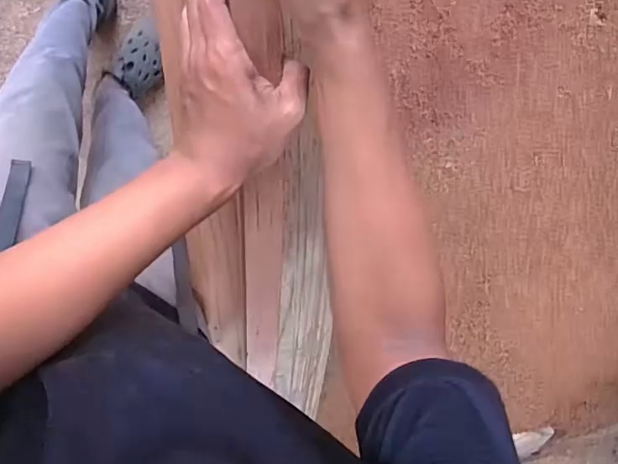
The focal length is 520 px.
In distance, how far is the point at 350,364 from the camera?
41.5cm

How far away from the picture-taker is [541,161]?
2.106 feet

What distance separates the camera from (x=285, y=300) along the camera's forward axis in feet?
2.27

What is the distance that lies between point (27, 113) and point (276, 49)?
41.7 cm

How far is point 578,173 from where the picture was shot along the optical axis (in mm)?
643

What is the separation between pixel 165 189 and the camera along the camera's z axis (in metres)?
0.34

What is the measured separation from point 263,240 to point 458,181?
33.0 centimetres

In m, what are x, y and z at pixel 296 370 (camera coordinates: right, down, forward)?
(-0.010, 0.213, 0.790)

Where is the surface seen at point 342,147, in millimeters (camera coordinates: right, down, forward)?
(23, -54, 341)

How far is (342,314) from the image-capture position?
40.6 cm

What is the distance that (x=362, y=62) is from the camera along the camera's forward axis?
313 mm

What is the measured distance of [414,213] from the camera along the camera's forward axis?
1.190ft

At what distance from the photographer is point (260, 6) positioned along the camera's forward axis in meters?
0.33

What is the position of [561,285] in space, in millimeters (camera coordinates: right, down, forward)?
(408, 99, 751)
